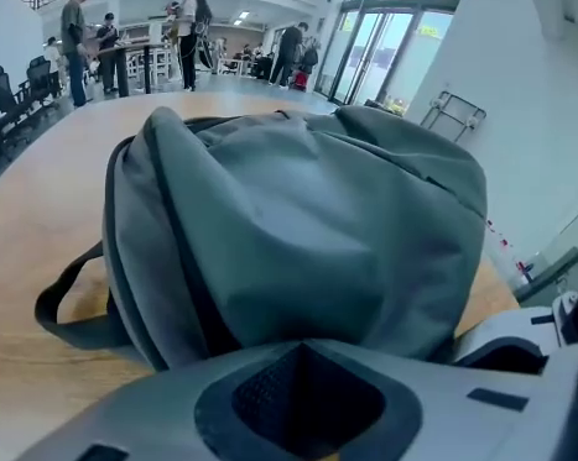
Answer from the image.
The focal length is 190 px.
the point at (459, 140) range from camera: 5 feet
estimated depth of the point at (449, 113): 5 feet
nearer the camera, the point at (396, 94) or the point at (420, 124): the point at (420, 124)
